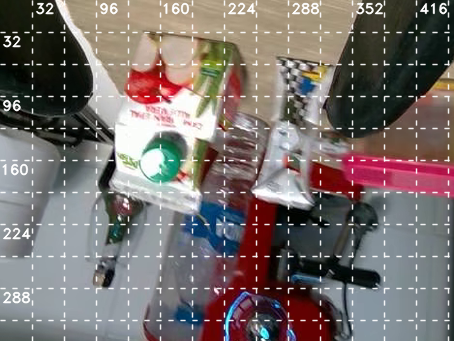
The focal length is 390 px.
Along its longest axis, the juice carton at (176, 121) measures 0.120 m.
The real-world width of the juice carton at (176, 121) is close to 0.080 m.
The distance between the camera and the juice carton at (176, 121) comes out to 0.267 m.
